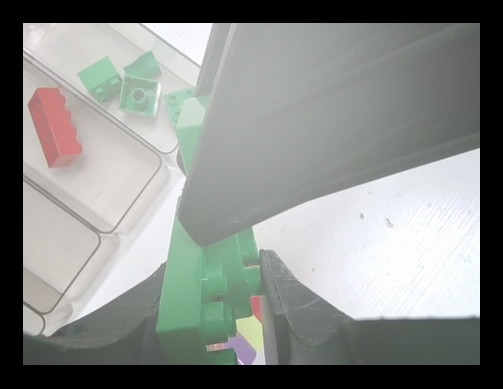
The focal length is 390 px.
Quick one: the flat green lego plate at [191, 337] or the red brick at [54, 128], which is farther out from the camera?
The red brick
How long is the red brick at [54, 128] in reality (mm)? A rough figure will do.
Approx. 70 millimetres
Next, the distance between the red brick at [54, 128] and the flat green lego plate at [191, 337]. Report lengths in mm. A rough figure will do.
Approx. 307 millimetres
